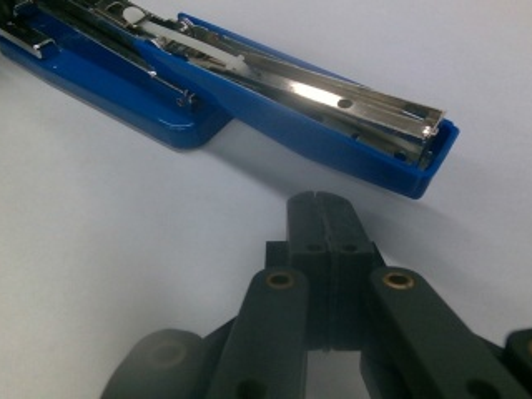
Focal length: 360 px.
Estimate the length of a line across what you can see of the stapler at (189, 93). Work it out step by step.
Real span ≈ 4.9 cm
Opposite edges: (169, 147), (215, 26)
Apparent span = √((215 - 169)² + (147 - 26)²) = 129 px
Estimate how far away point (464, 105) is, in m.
0.16
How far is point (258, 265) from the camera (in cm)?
11.7
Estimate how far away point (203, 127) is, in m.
0.14
